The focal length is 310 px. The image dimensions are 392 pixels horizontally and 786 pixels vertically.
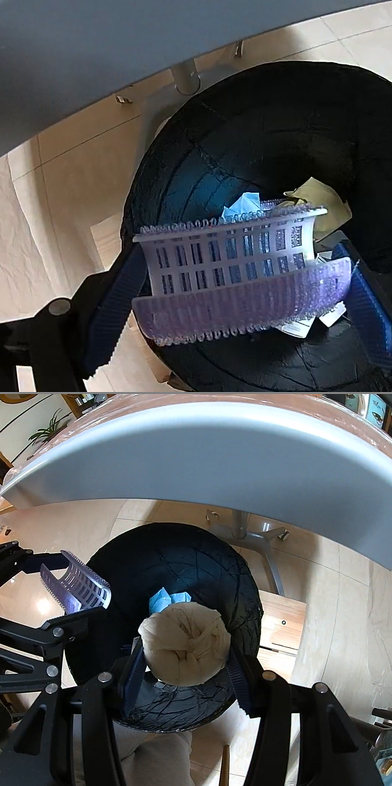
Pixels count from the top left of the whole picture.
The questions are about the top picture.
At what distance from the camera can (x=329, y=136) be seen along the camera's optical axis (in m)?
0.243

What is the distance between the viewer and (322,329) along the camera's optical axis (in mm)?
264

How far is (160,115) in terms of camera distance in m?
0.823

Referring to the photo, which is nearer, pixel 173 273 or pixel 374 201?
pixel 173 273

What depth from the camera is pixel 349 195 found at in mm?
287

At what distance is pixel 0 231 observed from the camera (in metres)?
0.417

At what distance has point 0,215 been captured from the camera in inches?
16.87

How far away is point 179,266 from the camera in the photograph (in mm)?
114

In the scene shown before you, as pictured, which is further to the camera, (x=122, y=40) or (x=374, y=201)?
(x=374, y=201)

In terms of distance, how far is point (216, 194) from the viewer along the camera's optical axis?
27.9cm

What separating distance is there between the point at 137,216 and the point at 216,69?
71.3cm

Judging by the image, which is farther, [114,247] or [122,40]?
[114,247]

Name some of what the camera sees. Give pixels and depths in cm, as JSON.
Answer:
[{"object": "black-lined bin", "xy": [280, 155], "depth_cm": 28.4}, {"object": "purple hair roller", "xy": [240, 270], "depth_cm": 11.5}]

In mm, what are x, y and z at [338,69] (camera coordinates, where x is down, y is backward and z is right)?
(-86, -179, 95)

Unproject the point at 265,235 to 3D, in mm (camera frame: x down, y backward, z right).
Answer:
(15, -116, 26)

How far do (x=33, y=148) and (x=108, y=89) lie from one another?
1.121 m

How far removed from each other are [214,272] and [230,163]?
0.164m

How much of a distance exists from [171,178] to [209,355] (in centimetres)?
12.4
